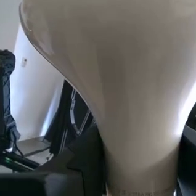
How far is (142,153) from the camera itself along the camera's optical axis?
0.248 feet

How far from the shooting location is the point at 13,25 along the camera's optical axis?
2467 millimetres

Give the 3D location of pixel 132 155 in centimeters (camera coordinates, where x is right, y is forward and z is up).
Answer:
(1.3, 7.7, -2.2)

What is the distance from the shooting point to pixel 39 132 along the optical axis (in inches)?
127.36

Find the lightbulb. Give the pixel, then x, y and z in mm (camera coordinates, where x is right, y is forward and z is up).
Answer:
(142, 76), at (15, 66, 7)

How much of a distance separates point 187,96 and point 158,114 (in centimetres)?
1.3

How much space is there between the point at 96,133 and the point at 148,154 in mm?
24

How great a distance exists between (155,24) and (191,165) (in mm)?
54

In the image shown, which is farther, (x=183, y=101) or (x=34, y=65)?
(x=34, y=65)

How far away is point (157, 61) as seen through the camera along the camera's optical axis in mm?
64

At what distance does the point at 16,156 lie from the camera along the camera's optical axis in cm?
77.1

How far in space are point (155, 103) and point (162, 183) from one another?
1.42 inches

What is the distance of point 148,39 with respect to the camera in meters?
0.061

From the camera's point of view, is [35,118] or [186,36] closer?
[186,36]

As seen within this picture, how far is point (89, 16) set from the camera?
0.203 feet

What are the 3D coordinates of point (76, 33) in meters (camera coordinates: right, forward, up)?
(-0.007, 0.066, 0.021)

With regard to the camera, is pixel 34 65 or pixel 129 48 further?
pixel 34 65

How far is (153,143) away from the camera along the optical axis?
2.94 inches
